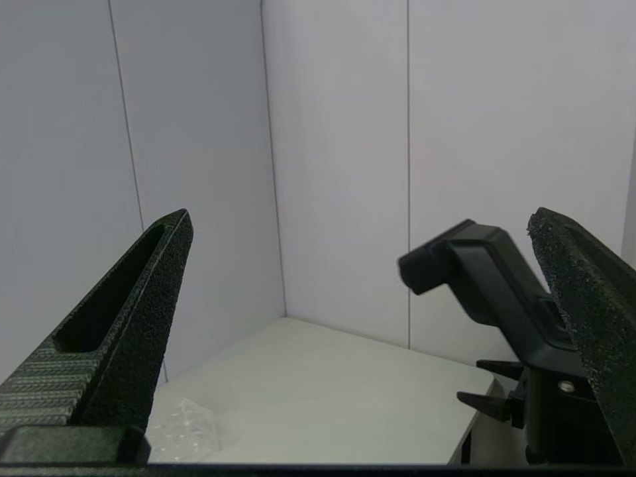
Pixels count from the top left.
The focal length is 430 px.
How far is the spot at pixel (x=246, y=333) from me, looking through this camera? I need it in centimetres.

109.1 centimetres

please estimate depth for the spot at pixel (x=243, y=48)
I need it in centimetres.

95.8 centimetres

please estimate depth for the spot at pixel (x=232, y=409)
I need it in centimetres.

83.0 centimetres

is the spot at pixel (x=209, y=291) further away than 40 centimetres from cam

Yes

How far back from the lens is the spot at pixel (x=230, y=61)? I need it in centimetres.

93.7 centimetres

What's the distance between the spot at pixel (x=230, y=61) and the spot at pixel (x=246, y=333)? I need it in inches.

25.5 inches

